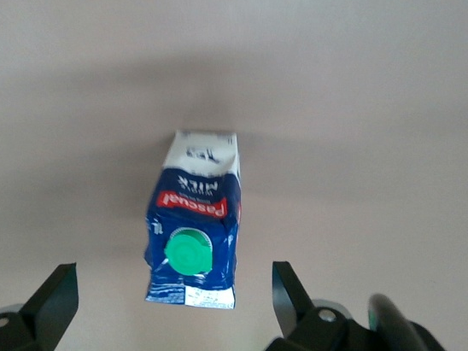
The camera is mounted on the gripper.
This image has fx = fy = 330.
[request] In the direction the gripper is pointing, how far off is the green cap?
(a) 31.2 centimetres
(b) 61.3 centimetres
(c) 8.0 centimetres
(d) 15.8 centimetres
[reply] c
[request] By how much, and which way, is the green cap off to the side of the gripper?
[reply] 0.5 centimetres right
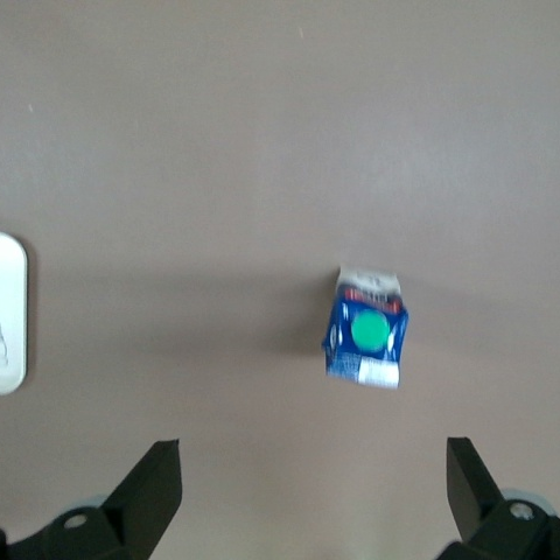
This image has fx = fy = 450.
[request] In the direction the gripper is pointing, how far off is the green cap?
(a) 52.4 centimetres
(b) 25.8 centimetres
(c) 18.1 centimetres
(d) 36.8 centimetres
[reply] b
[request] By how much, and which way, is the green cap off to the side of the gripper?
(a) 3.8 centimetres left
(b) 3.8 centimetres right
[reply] b
